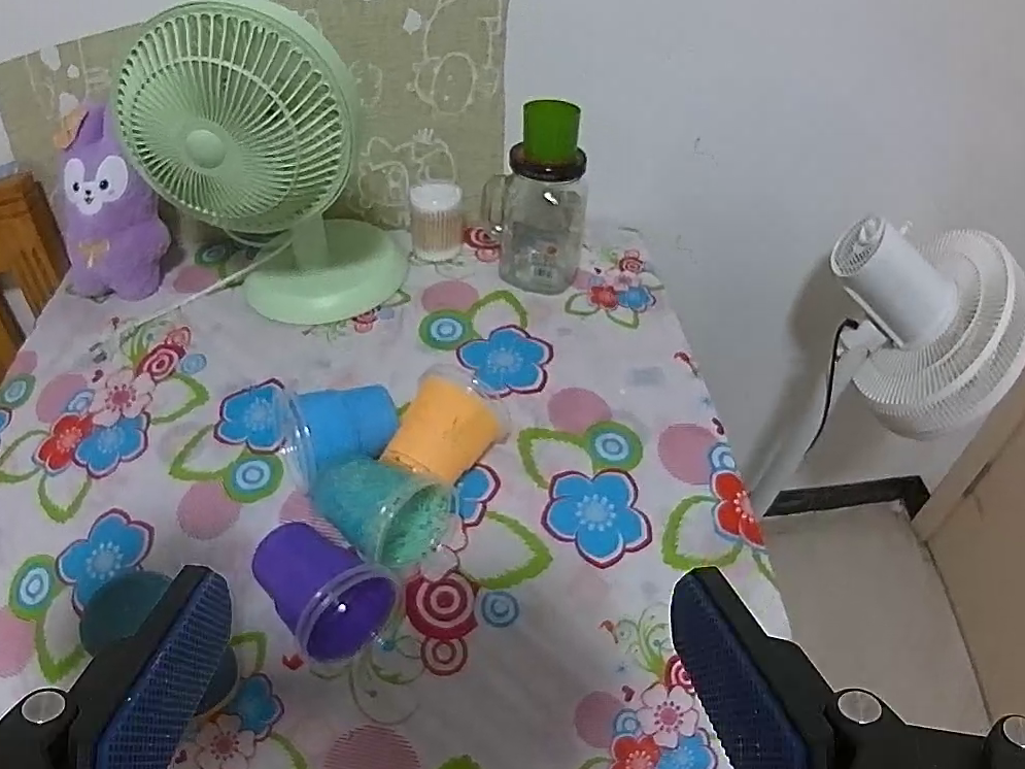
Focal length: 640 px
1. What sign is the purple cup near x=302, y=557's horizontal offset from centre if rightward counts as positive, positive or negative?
negative
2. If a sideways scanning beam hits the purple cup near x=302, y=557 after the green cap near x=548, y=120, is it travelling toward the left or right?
left
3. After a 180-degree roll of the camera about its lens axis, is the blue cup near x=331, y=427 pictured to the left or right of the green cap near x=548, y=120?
right
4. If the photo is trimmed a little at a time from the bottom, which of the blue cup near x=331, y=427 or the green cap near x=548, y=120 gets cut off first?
the blue cup
